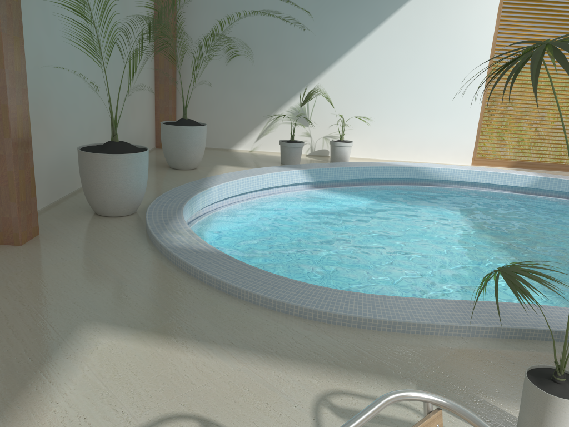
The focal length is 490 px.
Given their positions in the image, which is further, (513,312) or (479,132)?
(479,132)

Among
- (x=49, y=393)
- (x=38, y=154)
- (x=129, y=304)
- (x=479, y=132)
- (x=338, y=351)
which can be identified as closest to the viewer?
(x=49, y=393)

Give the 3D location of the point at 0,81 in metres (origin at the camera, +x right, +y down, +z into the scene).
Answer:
(-2.07, -0.96, 3.59)

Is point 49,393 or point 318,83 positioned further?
point 318,83

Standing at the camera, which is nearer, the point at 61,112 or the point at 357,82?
the point at 61,112

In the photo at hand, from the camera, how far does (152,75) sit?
8.25 metres

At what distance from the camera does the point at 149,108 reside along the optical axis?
8.22 m

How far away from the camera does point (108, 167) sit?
14.9ft

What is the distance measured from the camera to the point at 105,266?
3.67 metres

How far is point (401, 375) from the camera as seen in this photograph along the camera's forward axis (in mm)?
2572

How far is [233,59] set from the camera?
859 cm

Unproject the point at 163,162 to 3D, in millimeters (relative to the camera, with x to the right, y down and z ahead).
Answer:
(-1852, -779, 7549)

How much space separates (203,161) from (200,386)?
5778 mm

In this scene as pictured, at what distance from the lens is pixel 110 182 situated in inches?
180

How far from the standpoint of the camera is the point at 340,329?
300 centimetres

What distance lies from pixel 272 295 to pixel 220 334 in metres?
0.49

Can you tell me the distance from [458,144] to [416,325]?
6.65 meters

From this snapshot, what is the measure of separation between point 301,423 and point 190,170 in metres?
5.39

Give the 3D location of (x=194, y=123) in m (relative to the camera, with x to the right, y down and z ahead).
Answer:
(-1.29, -1.30, 7.09)

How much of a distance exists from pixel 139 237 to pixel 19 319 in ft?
5.05

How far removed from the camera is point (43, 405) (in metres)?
2.18

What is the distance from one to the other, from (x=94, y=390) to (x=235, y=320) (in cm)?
95

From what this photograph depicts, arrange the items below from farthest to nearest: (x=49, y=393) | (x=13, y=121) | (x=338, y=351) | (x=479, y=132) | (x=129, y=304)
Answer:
(x=479, y=132) → (x=13, y=121) → (x=129, y=304) → (x=338, y=351) → (x=49, y=393)
